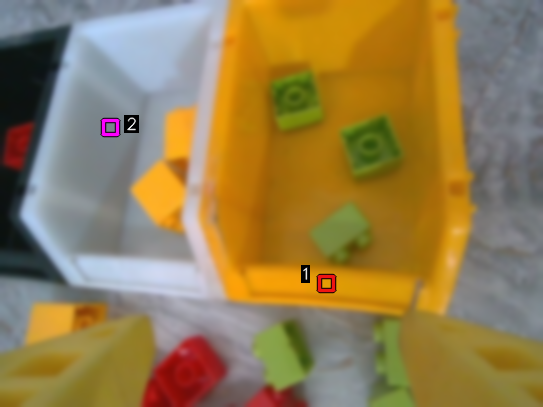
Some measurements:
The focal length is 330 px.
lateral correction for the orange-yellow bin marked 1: Right: 1.1 inches
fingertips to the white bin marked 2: Left: 5.0 inches, up: 0.6 inches and forward: 7.4 inches
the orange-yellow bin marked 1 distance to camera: 6.9 inches
